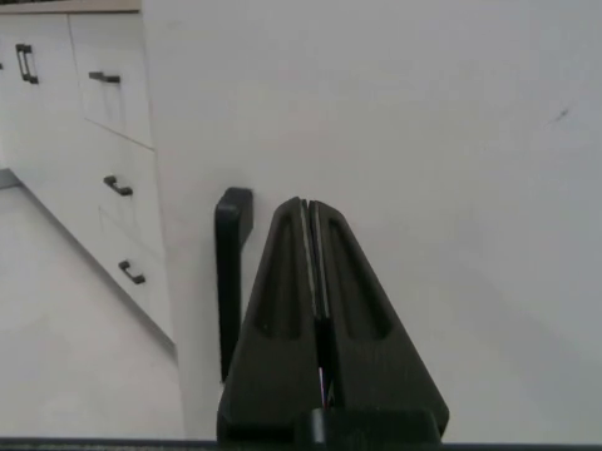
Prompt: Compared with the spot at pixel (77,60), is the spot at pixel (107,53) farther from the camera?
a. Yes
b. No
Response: b.

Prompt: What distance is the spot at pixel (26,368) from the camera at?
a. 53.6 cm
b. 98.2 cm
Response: b.

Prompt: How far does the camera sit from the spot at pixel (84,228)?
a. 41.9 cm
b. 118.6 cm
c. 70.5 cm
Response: b.

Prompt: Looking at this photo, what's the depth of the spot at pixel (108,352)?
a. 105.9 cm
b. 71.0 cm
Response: a.

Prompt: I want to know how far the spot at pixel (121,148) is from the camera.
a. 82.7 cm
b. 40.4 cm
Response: a.

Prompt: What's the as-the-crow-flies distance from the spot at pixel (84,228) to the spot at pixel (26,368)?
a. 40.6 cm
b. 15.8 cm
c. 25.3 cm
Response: a.

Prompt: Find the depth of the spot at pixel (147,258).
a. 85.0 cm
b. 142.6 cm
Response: a.

